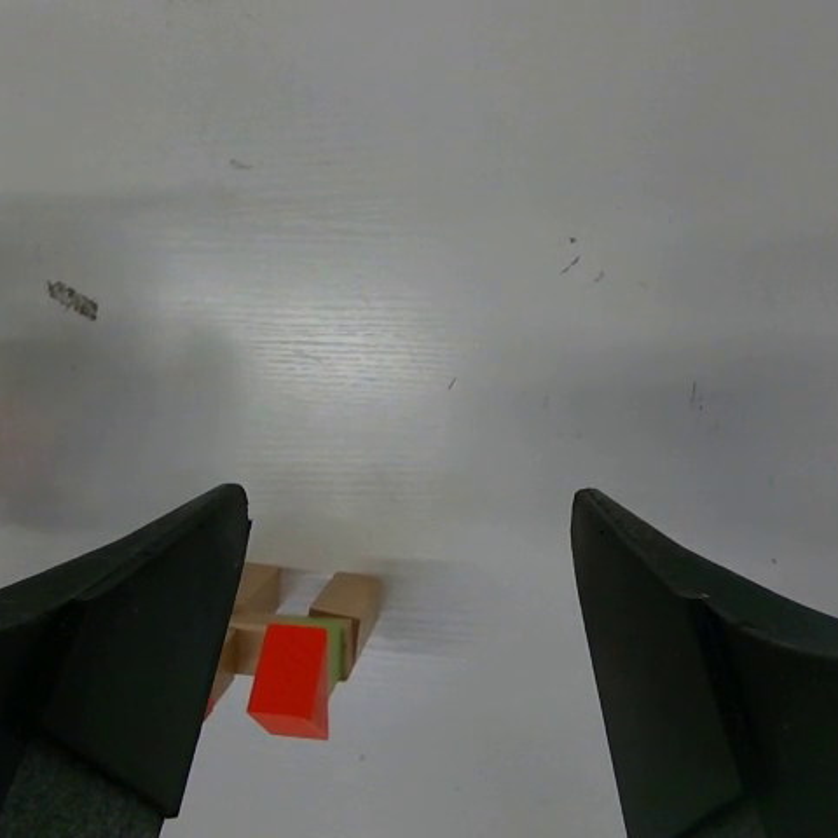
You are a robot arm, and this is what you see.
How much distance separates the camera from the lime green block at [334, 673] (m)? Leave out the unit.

0.290

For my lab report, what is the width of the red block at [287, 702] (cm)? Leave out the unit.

2.8

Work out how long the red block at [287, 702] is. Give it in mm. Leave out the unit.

42

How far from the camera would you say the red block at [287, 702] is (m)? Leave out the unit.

0.255

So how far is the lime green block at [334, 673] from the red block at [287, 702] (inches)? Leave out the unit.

1.5

